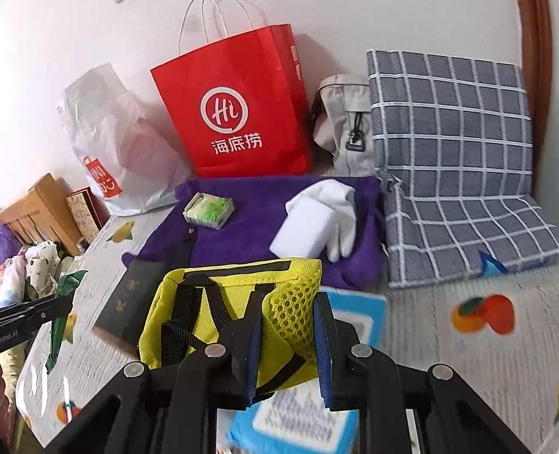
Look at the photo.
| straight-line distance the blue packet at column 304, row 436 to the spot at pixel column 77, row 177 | 1025 mm |
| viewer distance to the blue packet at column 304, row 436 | 144 mm |
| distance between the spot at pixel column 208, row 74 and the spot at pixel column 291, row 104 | 144 mm |
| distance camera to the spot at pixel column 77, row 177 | 757 mm |
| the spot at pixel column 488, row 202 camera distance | 303 mm |
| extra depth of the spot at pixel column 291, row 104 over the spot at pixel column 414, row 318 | 142 mm |
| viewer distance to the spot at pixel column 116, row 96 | 373 mm |
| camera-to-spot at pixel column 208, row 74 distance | 367 mm |
